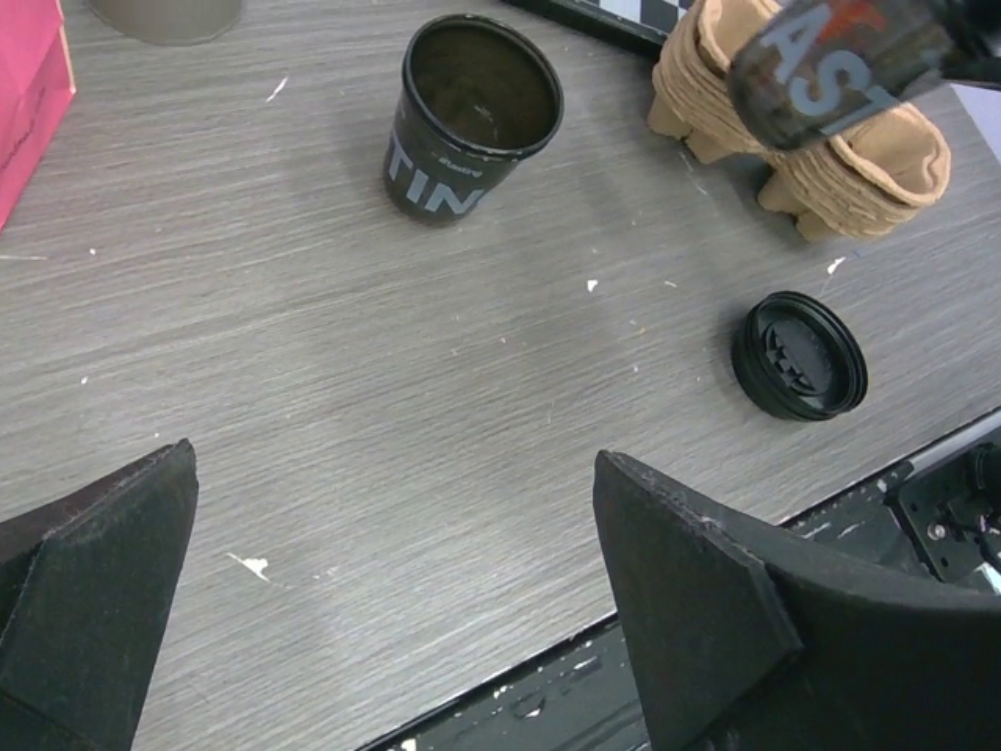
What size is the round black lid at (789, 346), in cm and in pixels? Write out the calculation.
Real span: about 9.2 cm
Opposite edges: (765, 297), (826, 420)
Span in the image = sqrt((826 - 765)^2 + (420 - 297)^2) = 137 px
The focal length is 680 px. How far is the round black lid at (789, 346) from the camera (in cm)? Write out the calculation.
Distance from the camera = focal length * real span / span in the image = 680 * 9.2 / 137 = 45.7 cm
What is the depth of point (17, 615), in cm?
8.0
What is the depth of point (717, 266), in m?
0.495
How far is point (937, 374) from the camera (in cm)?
53.0
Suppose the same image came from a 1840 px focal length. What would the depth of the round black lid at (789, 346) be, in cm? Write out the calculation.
Distance from the camera = focal length * real span / span in the image = 1840 * 9.2 / 137 = 123.6 cm
